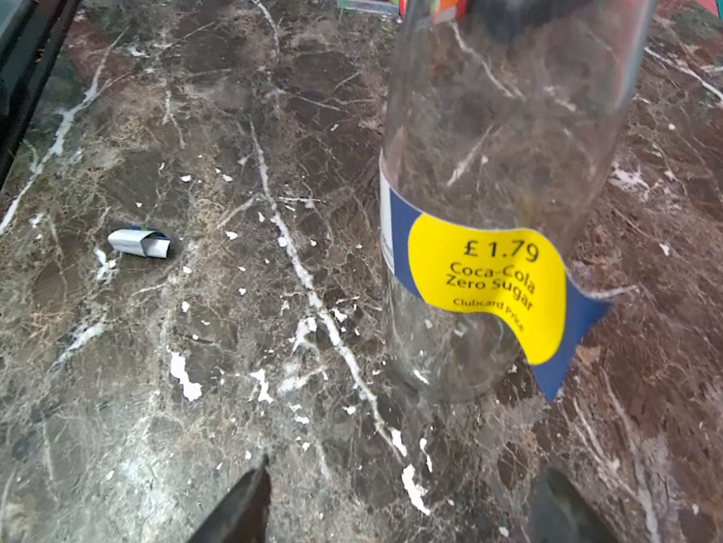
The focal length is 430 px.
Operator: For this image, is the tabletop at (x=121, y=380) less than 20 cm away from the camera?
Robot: nope
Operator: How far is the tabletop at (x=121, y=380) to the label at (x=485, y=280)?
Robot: 20.8 cm
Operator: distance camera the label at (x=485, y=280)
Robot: 14.1 cm
